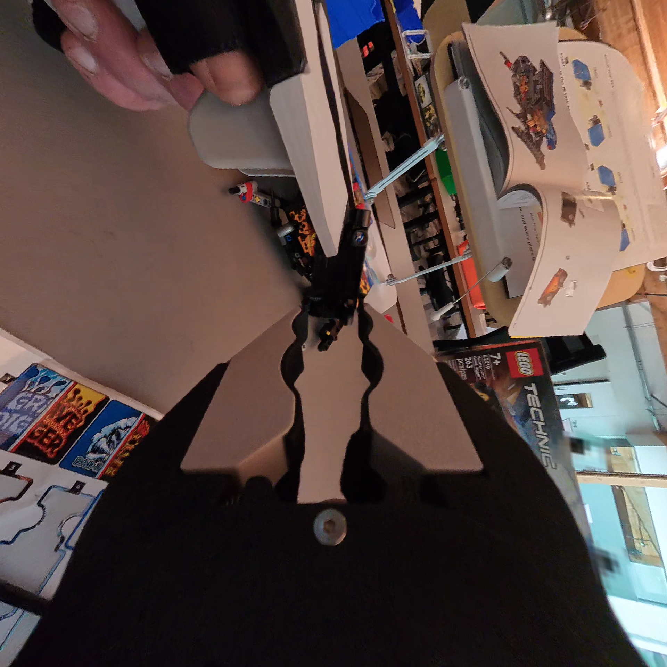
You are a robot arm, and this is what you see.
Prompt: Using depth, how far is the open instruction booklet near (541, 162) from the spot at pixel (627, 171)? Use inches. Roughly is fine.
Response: That's roughly 7 in.

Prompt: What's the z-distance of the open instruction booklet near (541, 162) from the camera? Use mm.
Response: Close to 286 mm.

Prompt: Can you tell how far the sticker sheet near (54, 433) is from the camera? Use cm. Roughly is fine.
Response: Its depth is about 12 cm.

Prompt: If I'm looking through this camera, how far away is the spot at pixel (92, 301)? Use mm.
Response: I'd estimate 143 mm.

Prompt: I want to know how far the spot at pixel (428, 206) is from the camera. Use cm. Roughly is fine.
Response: It's 311 cm away.

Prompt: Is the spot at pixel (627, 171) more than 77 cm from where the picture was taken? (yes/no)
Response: no

